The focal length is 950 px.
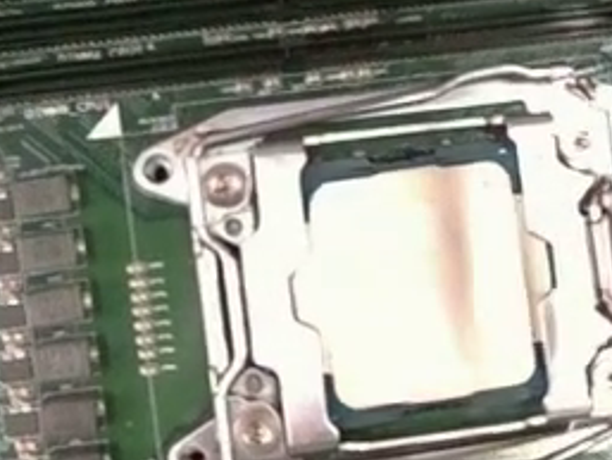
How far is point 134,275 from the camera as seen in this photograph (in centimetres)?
18.2

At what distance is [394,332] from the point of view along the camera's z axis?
0.581 feet

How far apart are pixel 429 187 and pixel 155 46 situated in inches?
2.34

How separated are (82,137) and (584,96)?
99 millimetres

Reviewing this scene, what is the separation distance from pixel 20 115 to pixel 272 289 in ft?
0.193

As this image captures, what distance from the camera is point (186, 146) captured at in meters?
0.182

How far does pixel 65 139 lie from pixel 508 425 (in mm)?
100

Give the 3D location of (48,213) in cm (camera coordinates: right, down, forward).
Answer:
(-4.8, -0.3, 17.5)

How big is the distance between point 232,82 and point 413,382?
0.219 ft

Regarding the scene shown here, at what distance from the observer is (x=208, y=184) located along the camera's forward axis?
17.7 cm

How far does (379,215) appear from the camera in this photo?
0.177m

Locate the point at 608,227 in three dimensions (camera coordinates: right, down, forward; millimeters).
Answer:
(59, -1, 183)

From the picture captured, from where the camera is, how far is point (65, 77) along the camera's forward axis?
180mm

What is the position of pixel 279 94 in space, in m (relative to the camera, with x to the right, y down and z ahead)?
(-0.005, -0.027, 0.184)

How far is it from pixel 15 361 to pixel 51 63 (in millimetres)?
57

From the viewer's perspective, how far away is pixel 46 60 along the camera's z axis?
18.0cm

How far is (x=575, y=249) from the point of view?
0.181m

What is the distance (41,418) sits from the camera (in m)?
0.174
